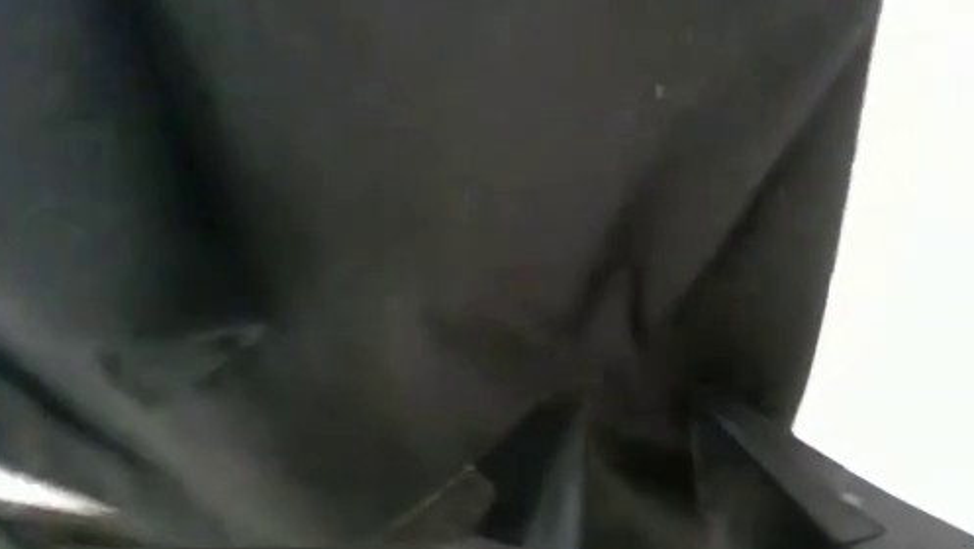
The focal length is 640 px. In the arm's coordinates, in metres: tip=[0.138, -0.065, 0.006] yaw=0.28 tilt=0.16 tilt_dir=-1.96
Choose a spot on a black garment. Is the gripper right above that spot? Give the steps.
Black garment: at (451, 169)
Going straight down, the gripper lands at: (637, 401)
Gap right in the image ≈ -0.031 m
Gap up in the image ≈ 0.041 m
Image right, in the arm's axes = (cos(yaw), sin(yaw)) = (cos(0.28), sin(0.28)) = (0.961, 0.276)
Image up, in the arm's axes = (-sin(yaw), cos(yaw)) = (-0.276, 0.961)
Move = gap right × image right + gap up × image up = -0.031 × (0.961, 0.276) + 0.041 × (-0.276, 0.961) = (-0.041, 0.031) m
Target = tip + move = (0.138, -0.065) + (-0.041, 0.031) = (0.097, -0.034) m
Distance to move = √((-0.041)² + 0.031²) = 0.051 m
Lined up (within 0.02 m)? 0.051 ≥ 0.02, so no
